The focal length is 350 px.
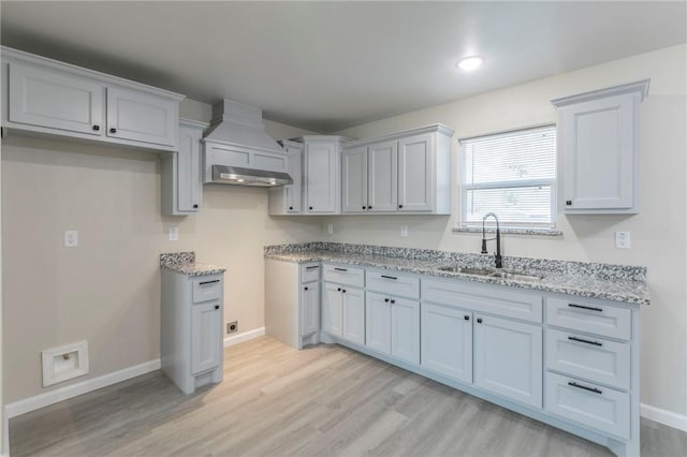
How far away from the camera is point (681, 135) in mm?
2252

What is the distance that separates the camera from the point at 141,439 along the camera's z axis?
213 centimetres

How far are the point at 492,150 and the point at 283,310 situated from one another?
2565mm

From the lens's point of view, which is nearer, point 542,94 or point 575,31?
point 575,31

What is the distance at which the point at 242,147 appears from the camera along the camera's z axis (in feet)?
10.9

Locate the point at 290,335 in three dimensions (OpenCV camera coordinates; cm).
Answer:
(-55, 110, 360)

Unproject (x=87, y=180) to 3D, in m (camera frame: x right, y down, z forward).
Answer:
(-1.97, -0.37, 2.68)

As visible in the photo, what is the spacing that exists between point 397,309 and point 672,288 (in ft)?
6.11

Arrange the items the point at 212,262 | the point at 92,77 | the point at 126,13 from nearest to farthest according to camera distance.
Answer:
the point at 126,13 → the point at 92,77 → the point at 212,262

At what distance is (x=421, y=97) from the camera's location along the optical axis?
10.6ft

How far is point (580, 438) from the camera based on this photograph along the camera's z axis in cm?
217

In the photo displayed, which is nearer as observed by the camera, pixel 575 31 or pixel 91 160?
pixel 575 31

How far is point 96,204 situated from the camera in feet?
8.94

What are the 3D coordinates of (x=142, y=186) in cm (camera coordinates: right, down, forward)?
(-172, -36, 298)

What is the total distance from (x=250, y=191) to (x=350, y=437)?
2.58 metres

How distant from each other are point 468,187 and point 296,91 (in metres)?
1.80

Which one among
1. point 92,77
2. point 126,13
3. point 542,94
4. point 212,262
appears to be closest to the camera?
point 126,13

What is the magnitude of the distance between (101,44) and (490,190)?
314cm

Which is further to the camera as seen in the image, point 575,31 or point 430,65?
point 430,65

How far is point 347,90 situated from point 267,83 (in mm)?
683

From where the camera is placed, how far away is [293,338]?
357 cm

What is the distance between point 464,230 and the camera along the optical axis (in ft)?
10.6

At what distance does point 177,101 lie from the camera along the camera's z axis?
2.77 meters
